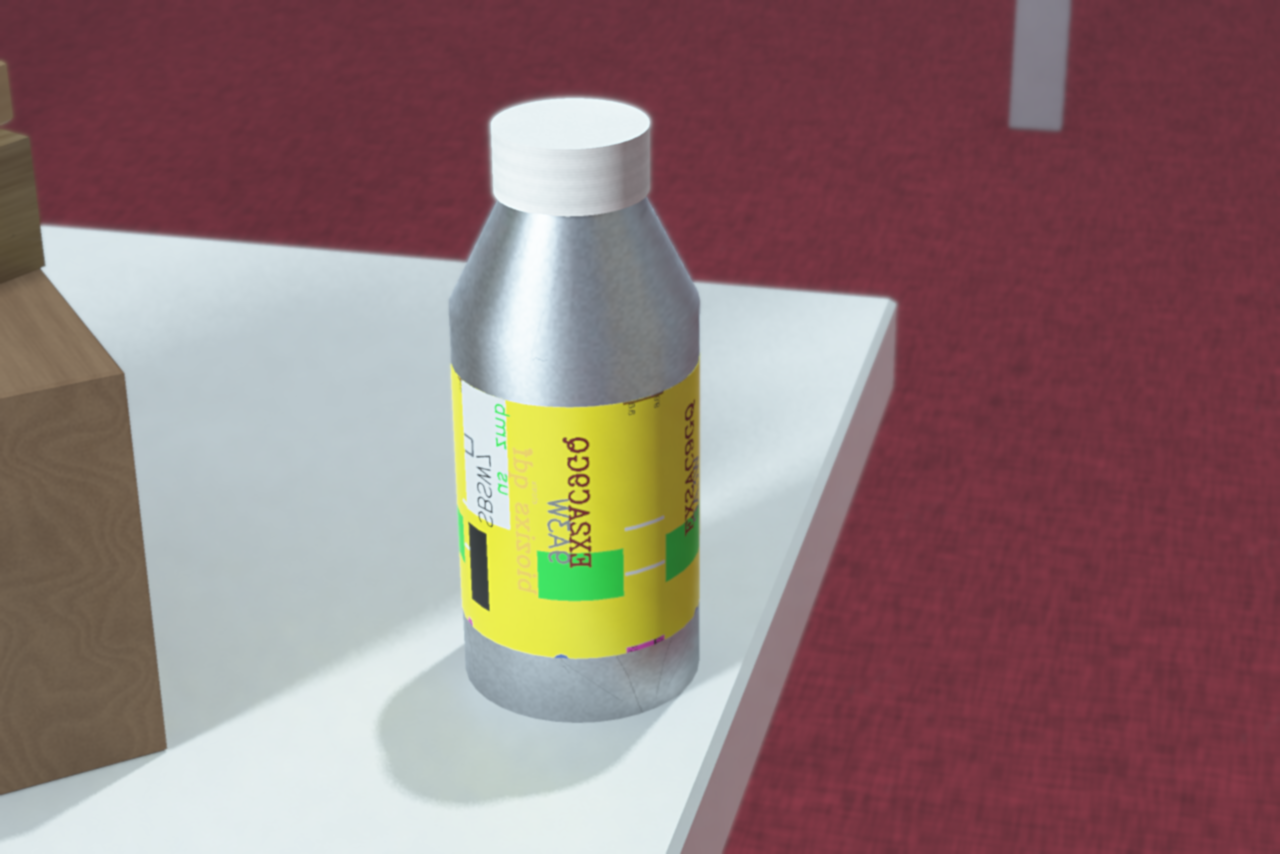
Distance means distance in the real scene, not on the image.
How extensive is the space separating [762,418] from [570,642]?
0.15 meters

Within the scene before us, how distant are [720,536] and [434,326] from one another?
0.472ft

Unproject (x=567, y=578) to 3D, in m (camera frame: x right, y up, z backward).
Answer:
(-0.014, -0.029, -0.460)

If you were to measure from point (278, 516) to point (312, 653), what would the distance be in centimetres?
6.4

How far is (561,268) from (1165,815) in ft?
4.65

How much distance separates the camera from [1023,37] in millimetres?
3120

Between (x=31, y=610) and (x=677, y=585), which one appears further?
(x=677, y=585)

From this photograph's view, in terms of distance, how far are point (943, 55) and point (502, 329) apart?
3121mm

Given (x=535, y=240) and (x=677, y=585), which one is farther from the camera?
(x=677, y=585)

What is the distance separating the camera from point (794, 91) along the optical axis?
3.33 m

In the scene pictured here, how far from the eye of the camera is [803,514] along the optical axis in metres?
0.56

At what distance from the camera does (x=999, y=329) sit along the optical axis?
257.6 centimetres

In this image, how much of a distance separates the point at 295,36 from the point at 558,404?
3250 millimetres

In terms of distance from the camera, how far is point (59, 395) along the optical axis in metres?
0.43

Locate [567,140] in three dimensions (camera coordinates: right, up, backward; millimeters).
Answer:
(-13, 53, -437)

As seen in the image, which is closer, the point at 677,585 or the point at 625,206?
the point at 625,206

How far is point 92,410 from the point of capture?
1.415ft

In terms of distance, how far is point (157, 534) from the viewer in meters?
0.55

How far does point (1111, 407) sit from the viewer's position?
94.32 inches

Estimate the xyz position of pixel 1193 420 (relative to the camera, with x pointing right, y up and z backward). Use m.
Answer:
(0.551, 0.006, -2.367)

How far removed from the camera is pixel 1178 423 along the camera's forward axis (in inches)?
92.95
